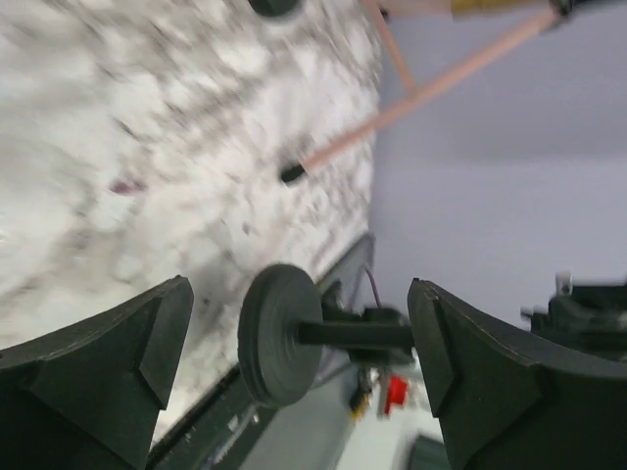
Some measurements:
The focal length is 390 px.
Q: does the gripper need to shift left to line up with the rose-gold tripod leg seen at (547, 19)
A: no
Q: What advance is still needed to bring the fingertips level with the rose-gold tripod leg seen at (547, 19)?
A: around 11.7 inches
